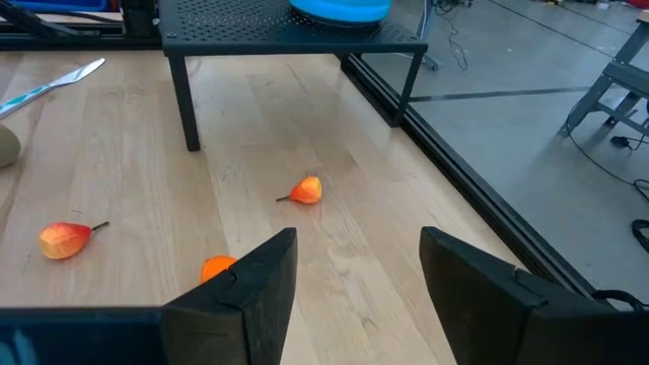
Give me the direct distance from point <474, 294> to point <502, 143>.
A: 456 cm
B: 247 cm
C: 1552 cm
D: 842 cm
B
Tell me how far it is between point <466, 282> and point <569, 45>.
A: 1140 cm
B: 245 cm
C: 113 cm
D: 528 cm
D
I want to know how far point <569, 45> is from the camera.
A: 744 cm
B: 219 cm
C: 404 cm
C
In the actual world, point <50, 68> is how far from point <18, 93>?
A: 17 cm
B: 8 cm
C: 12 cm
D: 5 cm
B
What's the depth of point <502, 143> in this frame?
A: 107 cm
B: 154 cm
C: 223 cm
C
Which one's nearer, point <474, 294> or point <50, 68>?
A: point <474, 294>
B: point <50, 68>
A
